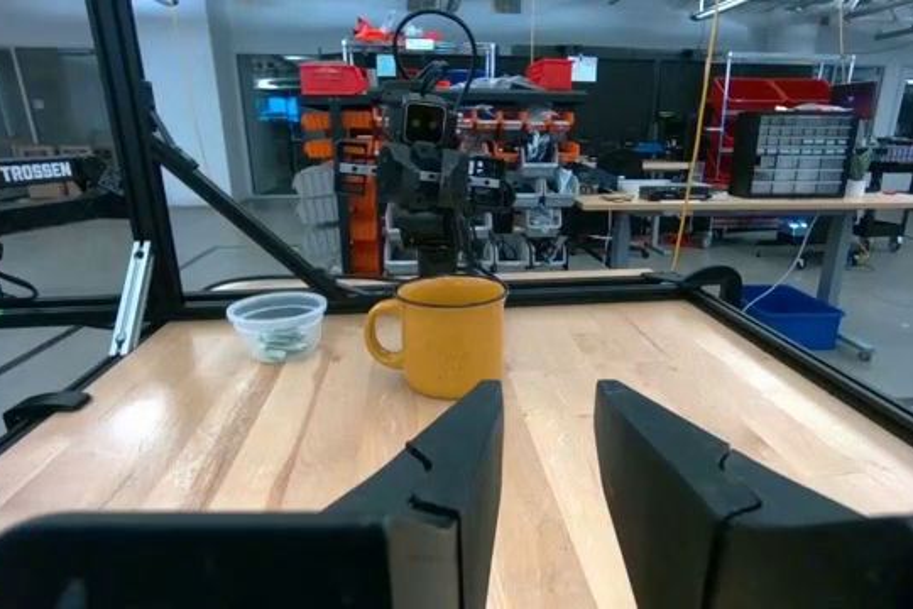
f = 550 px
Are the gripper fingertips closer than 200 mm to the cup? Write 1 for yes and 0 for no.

0

